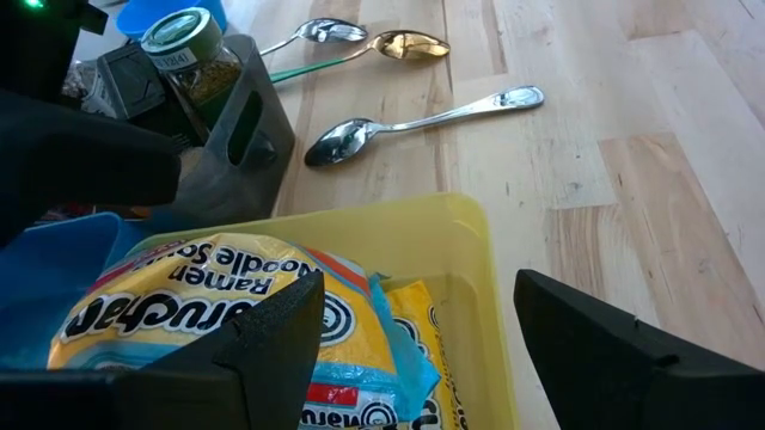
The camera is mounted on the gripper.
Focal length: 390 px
the yellow bin seen at <469, 227> distance to camera: 7.1 in
the ramen packet seen at <203, 303> lateral offset from the jaws: 2.9 in left
the yellow bin seen at <469, 227> offset from gripper (L/R): 1.1 in right
the ramen packet seen at <203, 303> vert. offset from the gripper axis, wrist cam: 0.7 in down
remaining gripper advance to the ramen packet seen at <203, 303>: 0.7 in
